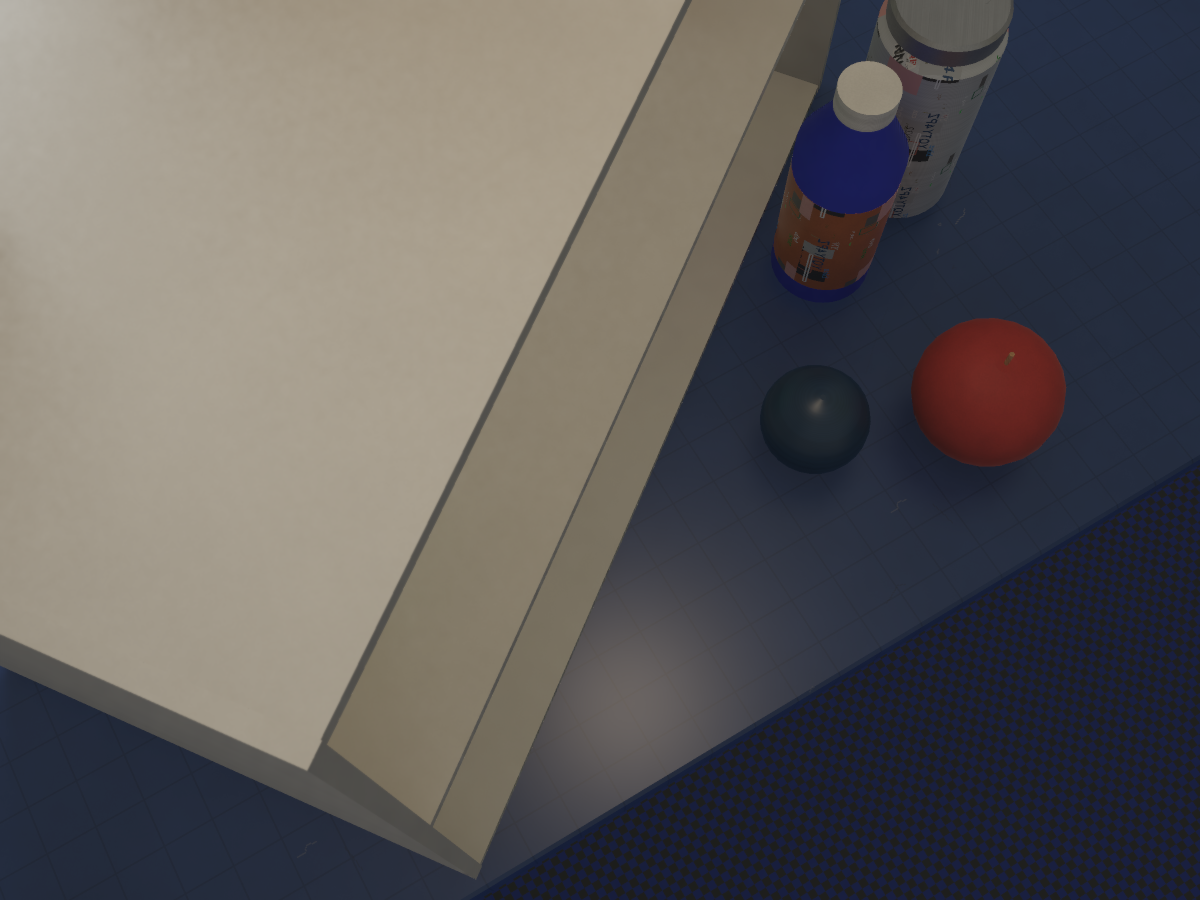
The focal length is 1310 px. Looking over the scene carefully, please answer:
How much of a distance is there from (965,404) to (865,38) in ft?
0.92

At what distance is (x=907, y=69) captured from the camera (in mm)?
638

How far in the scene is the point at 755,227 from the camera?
0.75 m

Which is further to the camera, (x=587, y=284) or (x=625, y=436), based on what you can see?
(x=625, y=436)

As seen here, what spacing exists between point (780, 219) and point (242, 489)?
460 millimetres

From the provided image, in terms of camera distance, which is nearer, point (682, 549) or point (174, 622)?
point (174, 622)

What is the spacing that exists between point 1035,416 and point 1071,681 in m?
0.99

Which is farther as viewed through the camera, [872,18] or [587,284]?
[872,18]

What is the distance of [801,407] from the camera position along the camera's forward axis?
65.7 cm

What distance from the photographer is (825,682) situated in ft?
2.17

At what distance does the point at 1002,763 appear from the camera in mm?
1501

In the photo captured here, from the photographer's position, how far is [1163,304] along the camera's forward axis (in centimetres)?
73.7

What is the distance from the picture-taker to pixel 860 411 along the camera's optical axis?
0.66 metres

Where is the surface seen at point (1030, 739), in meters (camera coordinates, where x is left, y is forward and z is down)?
(-0.495, 1.511, 0.333)

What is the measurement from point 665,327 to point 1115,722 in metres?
1.04

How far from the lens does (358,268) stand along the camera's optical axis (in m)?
0.33

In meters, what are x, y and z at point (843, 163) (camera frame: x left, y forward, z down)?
(-0.116, 0.627, -0.137)

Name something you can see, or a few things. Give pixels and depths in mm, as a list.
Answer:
- bottle (841,186): 635 mm
